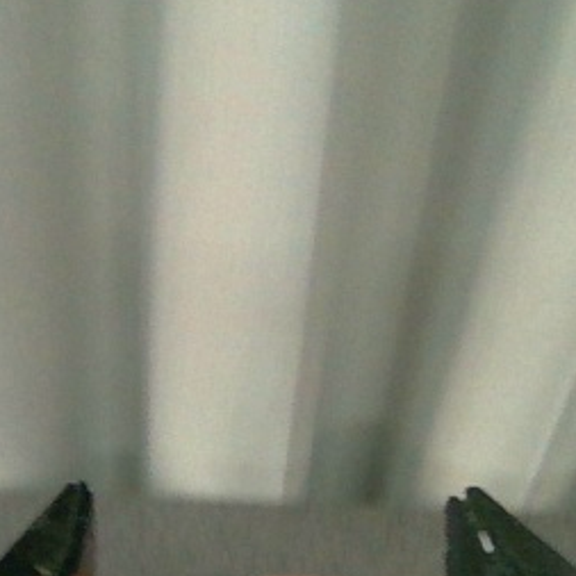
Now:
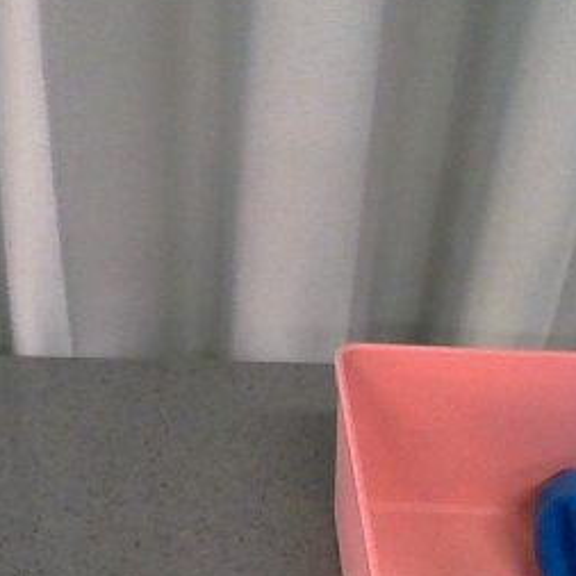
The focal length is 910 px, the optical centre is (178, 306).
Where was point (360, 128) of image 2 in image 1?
[298, 245]
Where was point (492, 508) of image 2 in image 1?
out of view
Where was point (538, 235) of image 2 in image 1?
[522, 378]
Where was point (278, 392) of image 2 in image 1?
[194, 549]
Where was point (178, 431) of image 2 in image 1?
out of view
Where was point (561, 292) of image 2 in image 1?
[547, 443]
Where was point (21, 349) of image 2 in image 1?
out of view
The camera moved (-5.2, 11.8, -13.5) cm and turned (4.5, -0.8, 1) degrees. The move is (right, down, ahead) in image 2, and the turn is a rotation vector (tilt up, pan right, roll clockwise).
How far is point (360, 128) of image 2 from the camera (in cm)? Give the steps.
In image 1: (298, 245)
Lens distortion: small
Without the rotation = (298, 245) rotated by (-4.5, 0.8, -1) degrees = (310, 314)
Parallax in y = 314 − 128 = 186 px
Pixels from centre = 314 − 306 = 8 px
Depth = (focal length × move down − pixels from centre × move ahead) / parallax = (910 × 11.8 − 8 × (-13.5)) / 186 = (10738 − (-108)) / 186 = 10846 / 186 = 58.3 cm
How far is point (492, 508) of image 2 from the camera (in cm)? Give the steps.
In image 1: out of view, so can't triangulate
Estimated depth ≈ 53.1 cm
